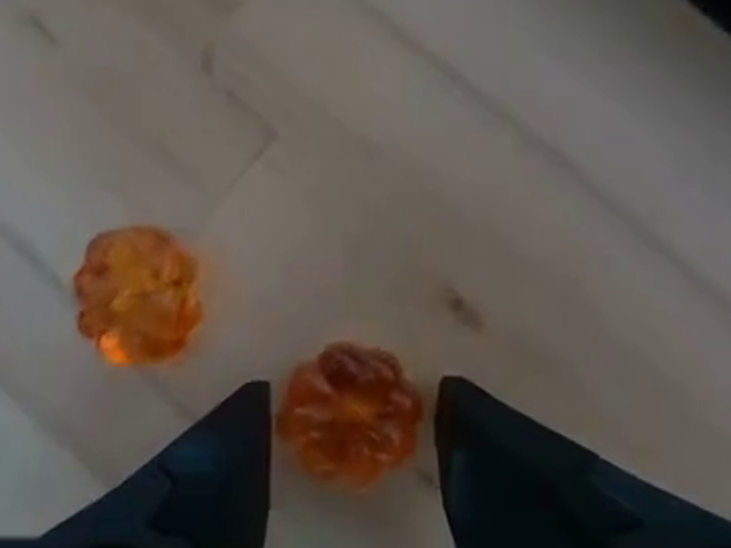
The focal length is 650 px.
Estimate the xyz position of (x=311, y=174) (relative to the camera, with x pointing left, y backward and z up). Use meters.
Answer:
(0.010, -0.118, 0.018)

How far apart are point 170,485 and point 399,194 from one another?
69 mm

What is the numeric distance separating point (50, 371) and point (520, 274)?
0.087m

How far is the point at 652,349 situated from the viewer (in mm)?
119

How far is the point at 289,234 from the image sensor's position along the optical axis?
0.117m

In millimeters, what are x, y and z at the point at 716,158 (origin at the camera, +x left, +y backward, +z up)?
(-61, -121, 20)

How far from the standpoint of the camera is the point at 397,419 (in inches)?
4.19

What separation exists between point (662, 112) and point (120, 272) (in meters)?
0.098

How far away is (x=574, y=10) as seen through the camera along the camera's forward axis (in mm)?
122

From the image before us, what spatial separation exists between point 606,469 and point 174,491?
5.0 centimetres

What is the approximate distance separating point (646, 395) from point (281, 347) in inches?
2.53

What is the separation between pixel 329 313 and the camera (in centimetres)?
11.7

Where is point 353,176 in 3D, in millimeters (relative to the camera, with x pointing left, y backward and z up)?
(2, -119, 17)

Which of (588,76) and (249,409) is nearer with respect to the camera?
(249,409)

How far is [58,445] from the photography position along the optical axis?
113 mm

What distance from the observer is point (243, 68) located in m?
0.119

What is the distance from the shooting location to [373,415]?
0.346 feet

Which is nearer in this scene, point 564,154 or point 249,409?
point 249,409

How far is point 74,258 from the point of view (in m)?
0.115

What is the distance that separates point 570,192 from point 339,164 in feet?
0.135
